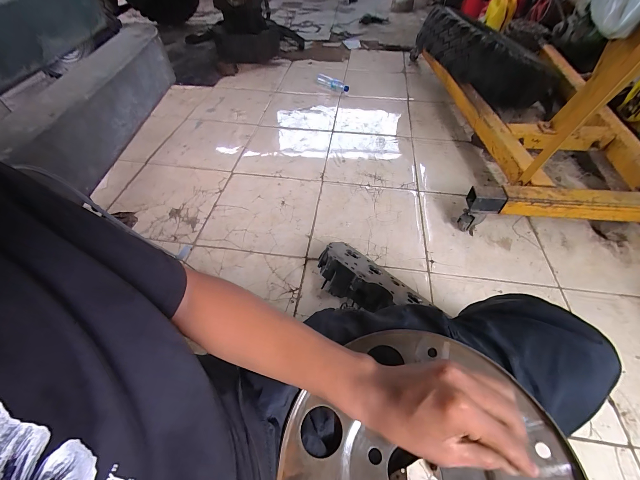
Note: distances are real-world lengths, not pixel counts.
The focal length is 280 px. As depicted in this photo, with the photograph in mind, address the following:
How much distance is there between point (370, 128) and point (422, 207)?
0.590 m

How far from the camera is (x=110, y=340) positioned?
0.719 feet

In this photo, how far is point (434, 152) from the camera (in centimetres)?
131.8

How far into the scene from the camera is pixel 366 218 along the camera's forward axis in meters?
1.064

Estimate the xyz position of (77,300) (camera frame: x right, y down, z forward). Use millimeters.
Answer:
(-179, 44, 203)

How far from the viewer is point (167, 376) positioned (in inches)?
10.05

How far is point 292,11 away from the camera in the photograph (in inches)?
77.16

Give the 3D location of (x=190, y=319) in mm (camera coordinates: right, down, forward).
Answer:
(-143, 88, 305)

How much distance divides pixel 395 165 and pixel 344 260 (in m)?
0.711

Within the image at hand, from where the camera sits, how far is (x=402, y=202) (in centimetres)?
111.1

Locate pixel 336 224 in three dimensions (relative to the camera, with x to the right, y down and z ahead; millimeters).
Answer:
(63, -59, 1033)

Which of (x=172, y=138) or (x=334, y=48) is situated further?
(x=334, y=48)

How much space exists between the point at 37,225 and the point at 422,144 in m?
1.409

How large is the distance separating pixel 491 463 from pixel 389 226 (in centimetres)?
86.0

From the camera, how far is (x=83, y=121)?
15.17 inches

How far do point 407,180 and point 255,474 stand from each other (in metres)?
1.151

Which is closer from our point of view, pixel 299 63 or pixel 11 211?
pixel 11 211

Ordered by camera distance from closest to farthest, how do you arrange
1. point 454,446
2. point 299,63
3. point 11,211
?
point 11,211
point 454,446
point 299,63

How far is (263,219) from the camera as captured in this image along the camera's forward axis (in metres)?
1.048

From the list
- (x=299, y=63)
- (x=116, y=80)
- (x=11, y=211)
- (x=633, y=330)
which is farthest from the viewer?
(x=299, y=63)

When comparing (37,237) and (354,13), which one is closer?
(37,237)

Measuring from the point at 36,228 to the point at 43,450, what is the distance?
139mm

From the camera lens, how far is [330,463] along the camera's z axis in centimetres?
28.1
